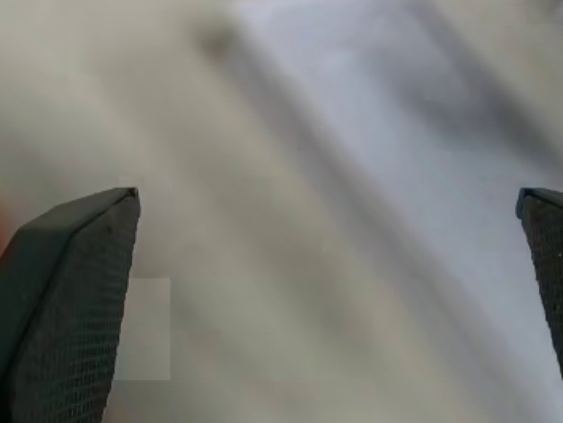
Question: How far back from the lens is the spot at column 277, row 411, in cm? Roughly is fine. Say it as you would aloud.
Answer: fifteen centimetres

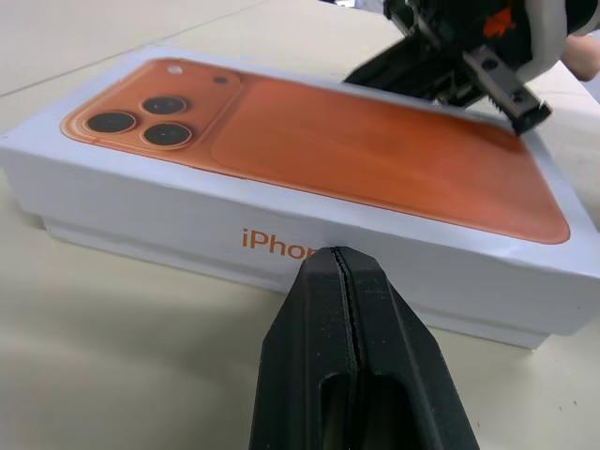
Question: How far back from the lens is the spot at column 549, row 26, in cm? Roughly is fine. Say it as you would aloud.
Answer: fifteen centimetres

